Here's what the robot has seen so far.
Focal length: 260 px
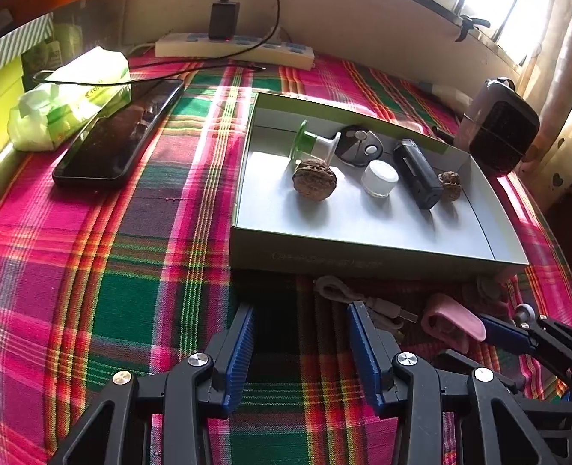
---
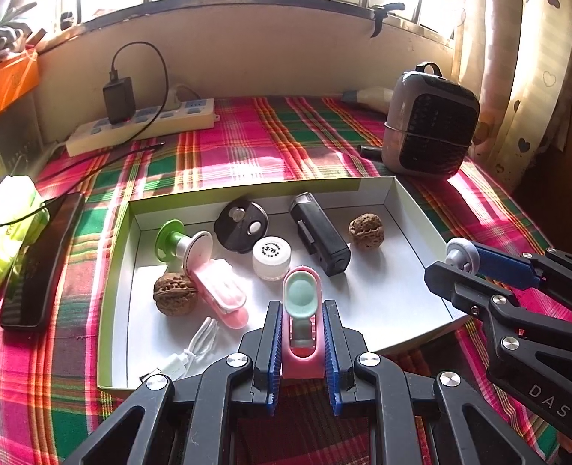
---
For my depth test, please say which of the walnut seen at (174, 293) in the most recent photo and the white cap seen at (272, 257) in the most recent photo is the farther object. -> The white cap
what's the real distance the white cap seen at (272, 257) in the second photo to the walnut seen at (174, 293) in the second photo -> 2.7 inches
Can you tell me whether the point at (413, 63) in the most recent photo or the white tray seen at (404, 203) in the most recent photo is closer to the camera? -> The white tray seen at (404, 203) in the most recent photo
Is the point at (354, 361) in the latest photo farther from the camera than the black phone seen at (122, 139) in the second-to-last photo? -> No
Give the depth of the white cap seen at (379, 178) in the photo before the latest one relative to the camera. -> 7.4 inches
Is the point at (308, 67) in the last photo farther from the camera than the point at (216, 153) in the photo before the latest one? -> Yes
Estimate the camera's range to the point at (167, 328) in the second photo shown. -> 6.0 inches
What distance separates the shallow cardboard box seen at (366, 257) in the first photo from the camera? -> 5.2 inches
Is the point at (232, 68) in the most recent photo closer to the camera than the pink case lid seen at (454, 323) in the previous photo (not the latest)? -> No
